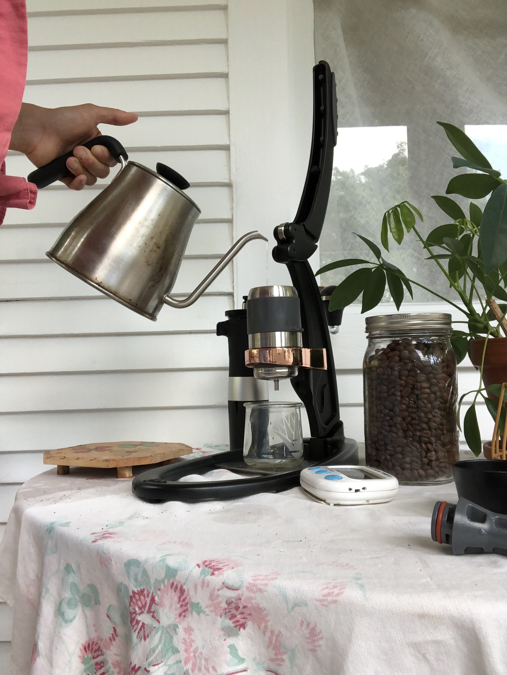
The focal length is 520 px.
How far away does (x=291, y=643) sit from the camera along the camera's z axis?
0.36m

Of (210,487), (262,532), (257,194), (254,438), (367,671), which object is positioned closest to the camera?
(367,671)

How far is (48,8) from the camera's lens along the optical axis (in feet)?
4.19

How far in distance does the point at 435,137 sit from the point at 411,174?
112 millimetres

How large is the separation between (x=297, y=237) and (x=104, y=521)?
1.62ft

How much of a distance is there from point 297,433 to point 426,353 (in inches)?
8.6

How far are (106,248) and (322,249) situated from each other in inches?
27.8

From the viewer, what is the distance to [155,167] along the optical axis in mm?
1256

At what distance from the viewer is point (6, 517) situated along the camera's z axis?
126cm

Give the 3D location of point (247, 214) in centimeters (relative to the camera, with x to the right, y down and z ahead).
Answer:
(-1, -30, 127)

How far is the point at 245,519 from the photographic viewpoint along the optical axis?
534mm

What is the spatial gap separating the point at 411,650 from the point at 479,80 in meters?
1.40

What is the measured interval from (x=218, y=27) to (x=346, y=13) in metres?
0.34

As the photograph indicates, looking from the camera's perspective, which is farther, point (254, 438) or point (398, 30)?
point (398, 30)

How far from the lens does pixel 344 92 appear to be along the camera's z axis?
4.40 ft

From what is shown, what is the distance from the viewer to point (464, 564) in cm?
40

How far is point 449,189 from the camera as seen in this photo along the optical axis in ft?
2.45

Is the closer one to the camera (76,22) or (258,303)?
(258,303)

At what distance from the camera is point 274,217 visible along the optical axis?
4.17ft

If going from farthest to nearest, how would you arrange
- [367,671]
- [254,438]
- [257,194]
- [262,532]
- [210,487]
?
1. [257,194]
2. [254,438]
3. [210,487]
4. [262,532]
5. [367,671]

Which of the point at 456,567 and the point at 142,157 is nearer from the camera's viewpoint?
the point at 456,567

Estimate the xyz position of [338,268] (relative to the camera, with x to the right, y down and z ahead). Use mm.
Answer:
(199, -163, 1215)

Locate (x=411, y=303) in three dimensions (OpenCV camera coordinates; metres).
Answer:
(0.40, -0.09, 1.32)
